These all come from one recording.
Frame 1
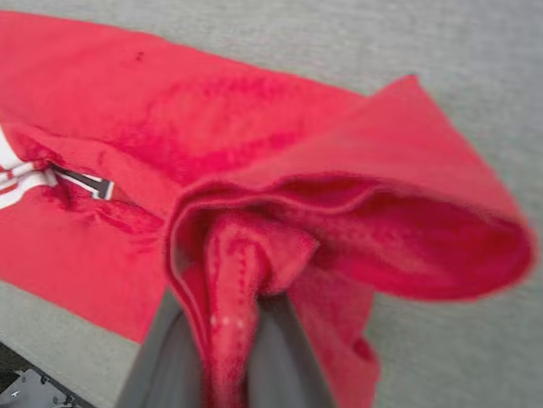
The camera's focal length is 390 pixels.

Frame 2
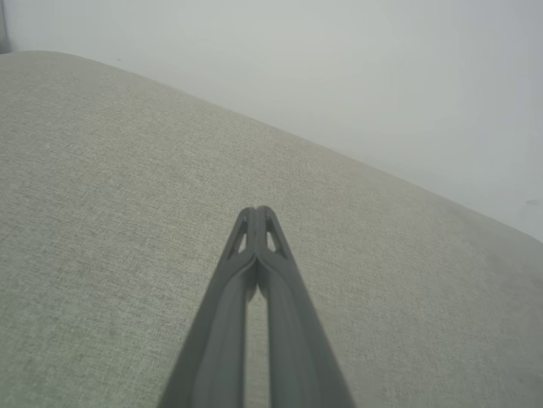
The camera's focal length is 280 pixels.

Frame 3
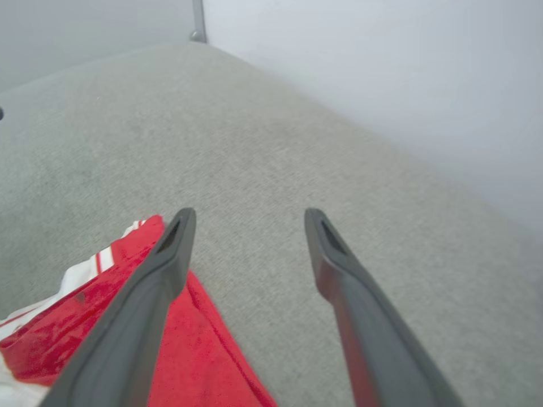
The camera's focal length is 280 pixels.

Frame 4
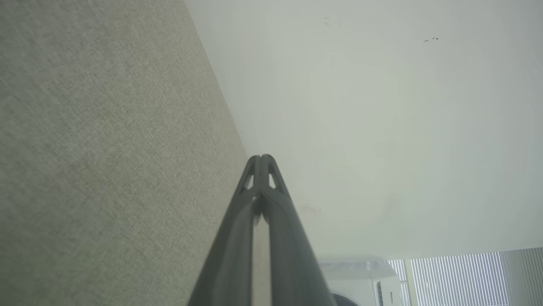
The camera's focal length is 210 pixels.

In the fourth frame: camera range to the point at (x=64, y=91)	125 mm
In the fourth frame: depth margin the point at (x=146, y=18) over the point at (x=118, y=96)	41 mm
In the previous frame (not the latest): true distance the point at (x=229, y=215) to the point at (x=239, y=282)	68 mm
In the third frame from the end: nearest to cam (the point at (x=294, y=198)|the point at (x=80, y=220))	The point at (x=80, y=220)
